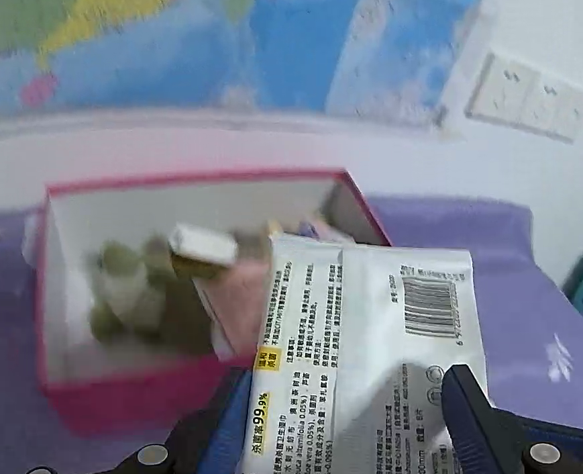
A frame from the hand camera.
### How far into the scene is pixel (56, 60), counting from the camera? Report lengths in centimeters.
Roughly 28.2 cm from the viewpoint.

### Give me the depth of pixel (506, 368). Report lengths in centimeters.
It's about 38.9 cm away.

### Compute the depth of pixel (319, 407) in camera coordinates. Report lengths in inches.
Around 4.5 in.

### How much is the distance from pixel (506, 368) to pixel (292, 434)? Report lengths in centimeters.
Looks like 37.6 cm.

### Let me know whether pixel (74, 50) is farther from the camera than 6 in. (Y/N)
Y

